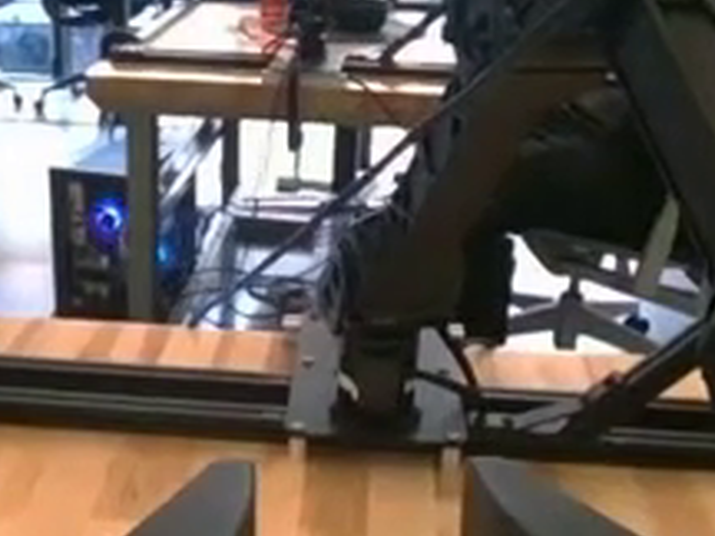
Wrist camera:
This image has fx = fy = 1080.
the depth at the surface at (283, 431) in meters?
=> Approx. 0.77 m
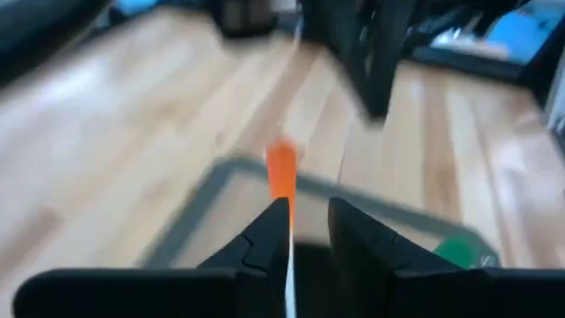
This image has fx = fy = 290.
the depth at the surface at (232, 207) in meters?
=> Approx. 0.28 m
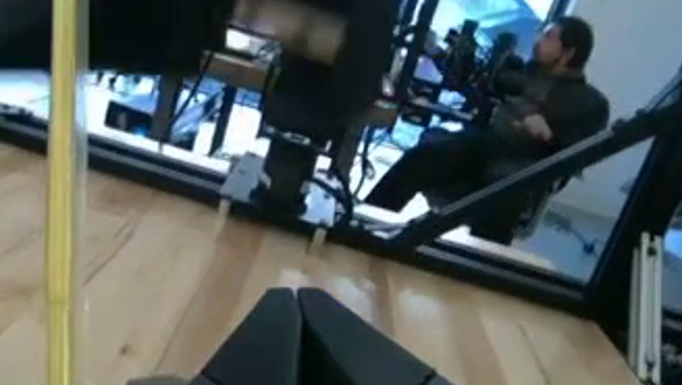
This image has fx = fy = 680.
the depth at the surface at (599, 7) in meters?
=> Approx. 4.08 m
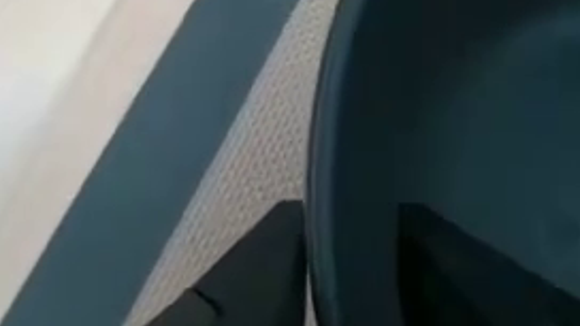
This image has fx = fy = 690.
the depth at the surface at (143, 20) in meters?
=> Approx. 0.17 m
